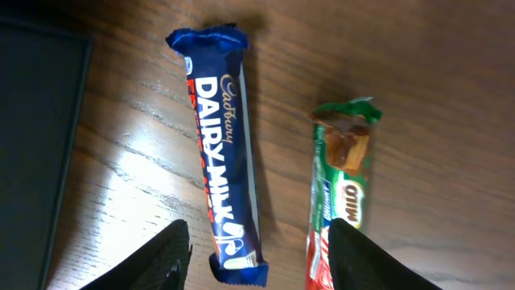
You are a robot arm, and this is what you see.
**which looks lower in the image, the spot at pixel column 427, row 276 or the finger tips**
The spot at pixel column 427, row 276

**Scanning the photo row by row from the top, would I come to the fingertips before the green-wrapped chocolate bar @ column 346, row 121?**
Nope

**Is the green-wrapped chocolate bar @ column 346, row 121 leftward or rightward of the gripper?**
Right

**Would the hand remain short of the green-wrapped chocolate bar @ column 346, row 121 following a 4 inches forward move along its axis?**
Nope

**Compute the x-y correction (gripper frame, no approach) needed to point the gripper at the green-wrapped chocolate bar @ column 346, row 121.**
Right by 1.8 inches, up by 1.0 inches

